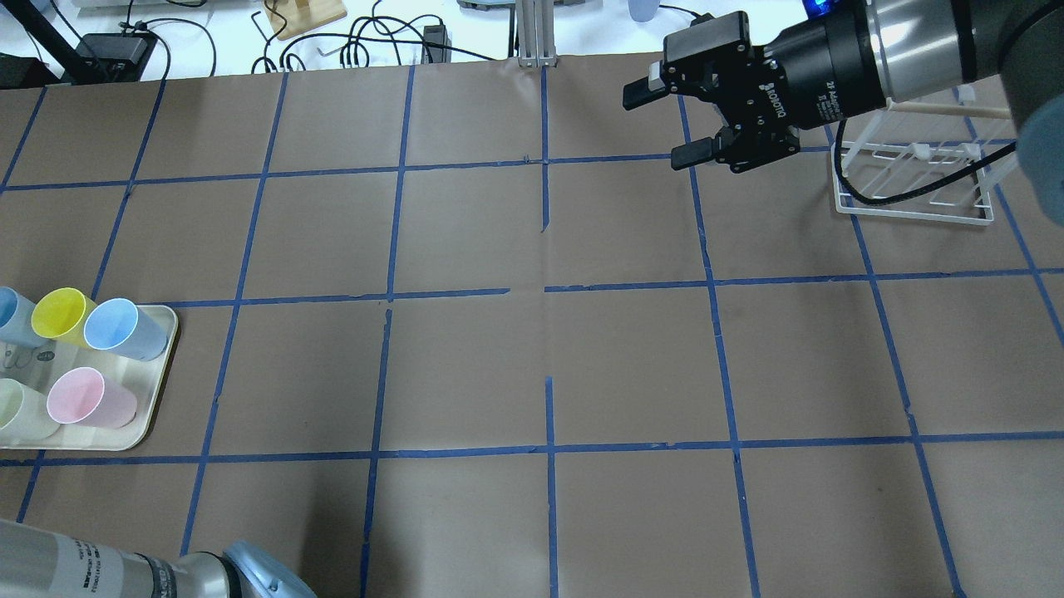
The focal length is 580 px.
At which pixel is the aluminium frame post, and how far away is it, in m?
(536, 18), 0.974 m
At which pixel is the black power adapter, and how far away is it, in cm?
(100, 58), 122.6 cm
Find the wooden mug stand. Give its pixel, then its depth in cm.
(299, 15), 125.9 cm
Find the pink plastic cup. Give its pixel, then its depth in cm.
(81, 394), 81.1 cm
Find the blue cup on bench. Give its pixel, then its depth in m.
(642, 11), 1.190 m
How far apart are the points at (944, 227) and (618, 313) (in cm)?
52.4
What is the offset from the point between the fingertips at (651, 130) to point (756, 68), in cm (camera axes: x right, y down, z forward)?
5.7, -1.8, -8.9
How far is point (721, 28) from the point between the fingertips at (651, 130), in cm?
11.6
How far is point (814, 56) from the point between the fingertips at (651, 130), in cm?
14.2
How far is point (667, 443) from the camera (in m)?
0.777
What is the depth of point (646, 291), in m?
0.870
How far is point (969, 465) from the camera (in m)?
0.749
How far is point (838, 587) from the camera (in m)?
0.700
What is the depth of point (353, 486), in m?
0.779
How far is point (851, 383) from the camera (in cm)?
80.2
